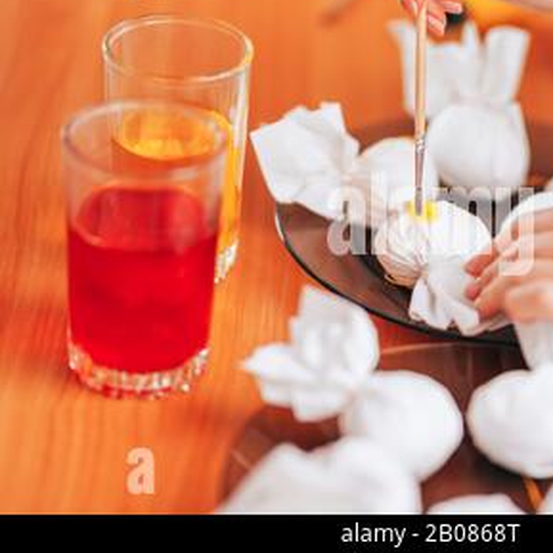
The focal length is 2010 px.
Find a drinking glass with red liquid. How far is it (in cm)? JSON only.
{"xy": [140, 243], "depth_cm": 80.1}
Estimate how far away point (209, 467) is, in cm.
81.1
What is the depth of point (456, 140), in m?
0.981
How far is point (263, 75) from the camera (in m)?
1.097
